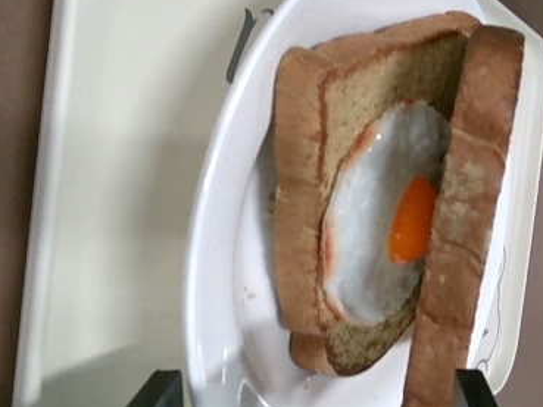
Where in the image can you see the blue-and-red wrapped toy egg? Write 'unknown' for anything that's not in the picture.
unknown
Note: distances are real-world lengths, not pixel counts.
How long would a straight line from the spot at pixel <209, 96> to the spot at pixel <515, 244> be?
around 324 millimetres
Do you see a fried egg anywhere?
yep
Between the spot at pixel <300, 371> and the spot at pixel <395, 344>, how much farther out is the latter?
around 36 millimetres
